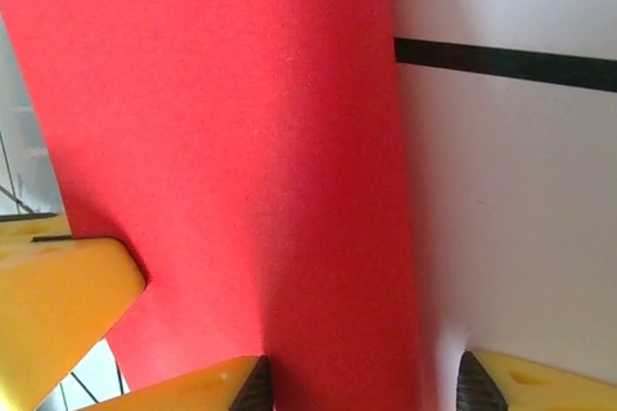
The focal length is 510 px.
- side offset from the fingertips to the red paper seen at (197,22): left by 28 mm
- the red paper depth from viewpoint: 82 mm
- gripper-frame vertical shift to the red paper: up by 60 mm
